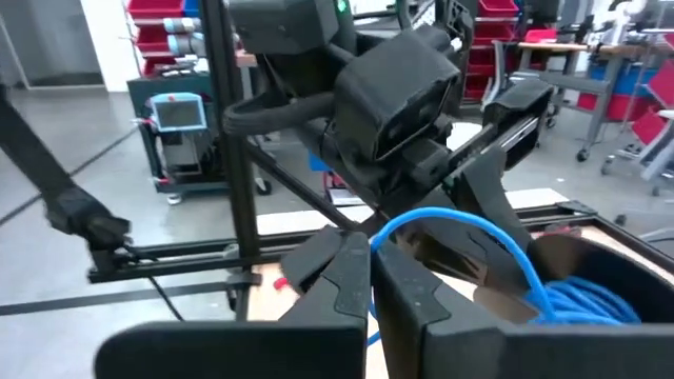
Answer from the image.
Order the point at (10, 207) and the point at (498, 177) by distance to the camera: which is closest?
The point at (498, 177).
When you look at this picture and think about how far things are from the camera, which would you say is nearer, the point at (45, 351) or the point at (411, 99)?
The point at (411, 99).
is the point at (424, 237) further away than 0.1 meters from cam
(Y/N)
Y.
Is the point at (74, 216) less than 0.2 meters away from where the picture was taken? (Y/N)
N.
